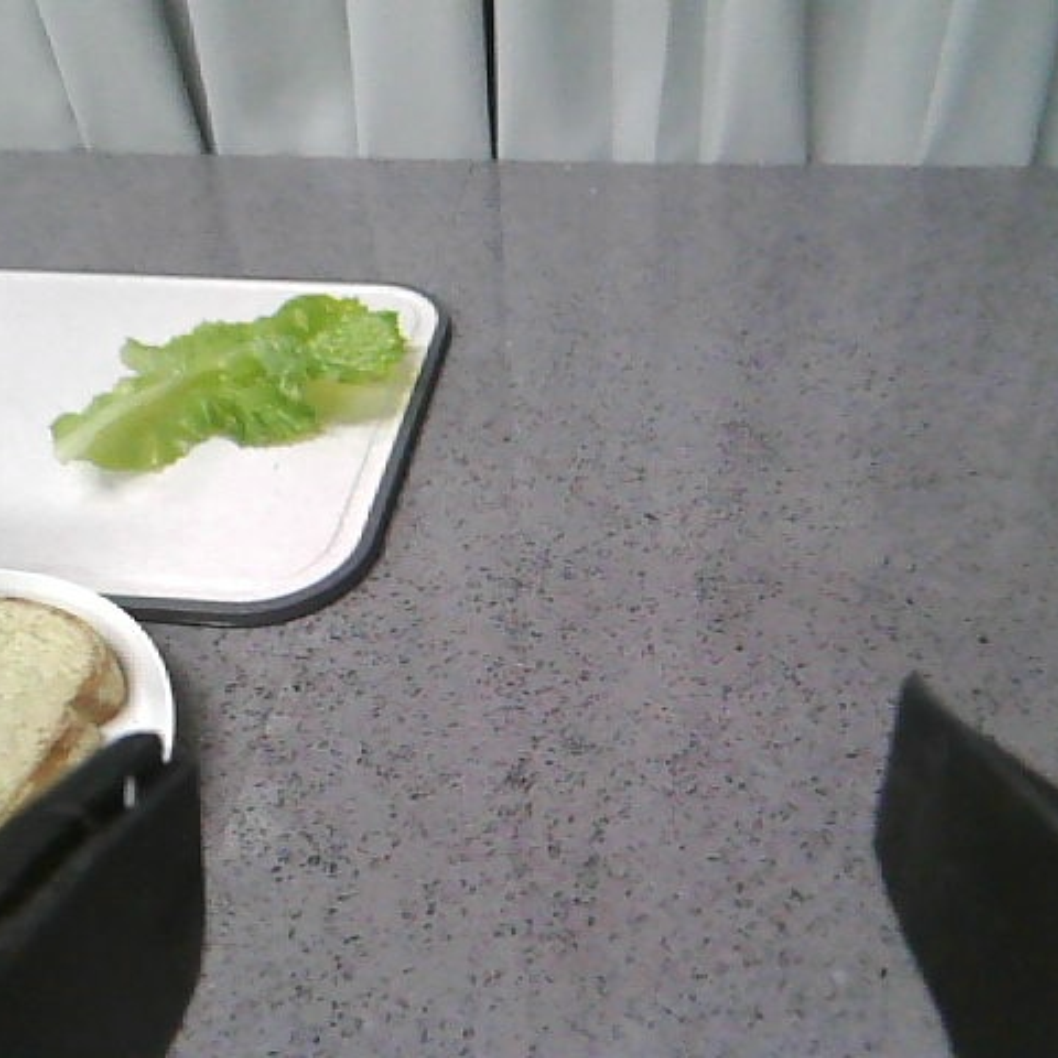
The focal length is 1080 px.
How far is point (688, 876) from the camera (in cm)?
30.9
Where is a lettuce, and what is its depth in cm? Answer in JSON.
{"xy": [245, 384], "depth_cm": 47.6}
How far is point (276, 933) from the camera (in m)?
0.300
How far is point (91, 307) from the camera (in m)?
0.561
